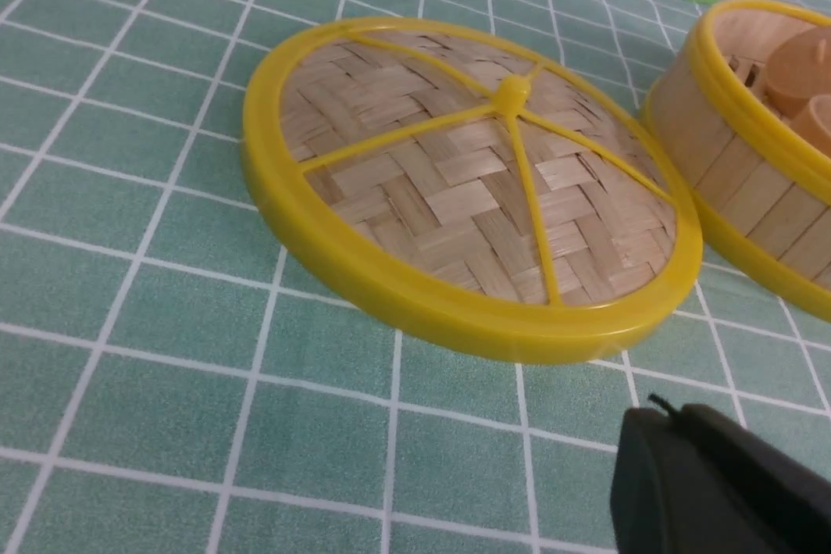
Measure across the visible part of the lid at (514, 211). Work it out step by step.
True size ≈ 20.1 cm
Edge pixels: (248, 89), (687, 291)
Size in the image = sqrt((687 - 248)^2 + (291 - 89)^2) = 483 px
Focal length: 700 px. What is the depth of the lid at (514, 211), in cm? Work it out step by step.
Depth = focal length * true size / size in the image = 700 * 20.1 / 483 = 29.1 cm
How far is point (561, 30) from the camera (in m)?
0.477
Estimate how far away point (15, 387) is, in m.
0.197
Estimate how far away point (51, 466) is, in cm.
18.6
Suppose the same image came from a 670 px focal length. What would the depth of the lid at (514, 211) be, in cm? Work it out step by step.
Depth = focal length * true size / size in the image = 670 * 20.1 / 483 = 27.9 cm
